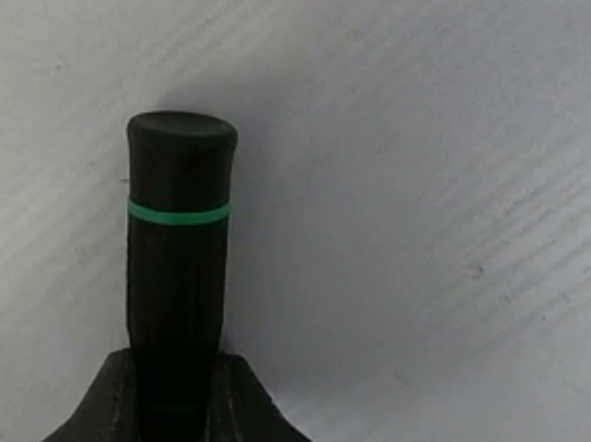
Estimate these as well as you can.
The picture puts the surface at <481, 342> at a depth of 0.15 m.
From the look of it, the surface at <19, 207> is 0.14 m from the camera.
The range from the camera to the surface at <157, 53> is 0.14 m.
Relative to the camera, the surface at <291, 207> sits at a depth of 0.14 m.
The Euclidean distance from the surface at <481, 342> to the surface at <435, 51> measures 0.05 m.
The surface at <301, 401> is at a depth of 0.15 m.
As the crow flies, the surface at <301, 401> to the surface at <157, 53> is 0.07 m.
The range from the camera to the surface at <435, 51> is 0.13 m.
